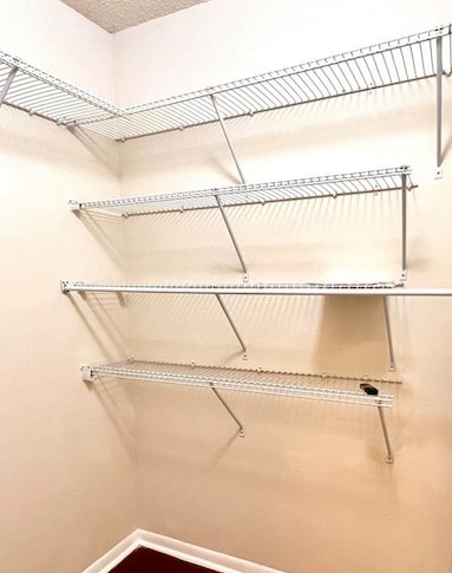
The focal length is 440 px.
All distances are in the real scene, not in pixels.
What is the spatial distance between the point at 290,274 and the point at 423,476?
884 mm

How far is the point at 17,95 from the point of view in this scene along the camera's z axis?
62.2 inches

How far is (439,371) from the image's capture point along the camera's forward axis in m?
1.50

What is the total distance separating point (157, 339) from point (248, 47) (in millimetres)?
1235

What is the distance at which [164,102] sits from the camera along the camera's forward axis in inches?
65.1

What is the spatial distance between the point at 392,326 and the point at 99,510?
1501 mm

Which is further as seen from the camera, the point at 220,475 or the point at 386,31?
the point at 220,475

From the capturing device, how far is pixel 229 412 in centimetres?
186

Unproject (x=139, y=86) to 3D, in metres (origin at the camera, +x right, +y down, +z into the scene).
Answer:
(-0.38, -0.84, 2.00)

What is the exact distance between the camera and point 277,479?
1.78 metres

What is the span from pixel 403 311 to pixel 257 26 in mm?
1185

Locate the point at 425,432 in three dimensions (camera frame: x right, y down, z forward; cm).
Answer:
(71, 53, 152)

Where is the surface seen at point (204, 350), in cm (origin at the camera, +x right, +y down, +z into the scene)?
(-10, 29, 190)

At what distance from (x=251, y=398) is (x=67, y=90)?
1.31m

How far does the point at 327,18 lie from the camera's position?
1659 millimetres

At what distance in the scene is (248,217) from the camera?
1805 millimetres

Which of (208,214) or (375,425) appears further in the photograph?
(208,214)

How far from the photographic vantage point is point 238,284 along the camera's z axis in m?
1.82

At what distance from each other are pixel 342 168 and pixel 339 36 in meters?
0.44

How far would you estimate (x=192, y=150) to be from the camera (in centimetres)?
192

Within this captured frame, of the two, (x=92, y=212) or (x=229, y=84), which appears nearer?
(x=229, y=84)
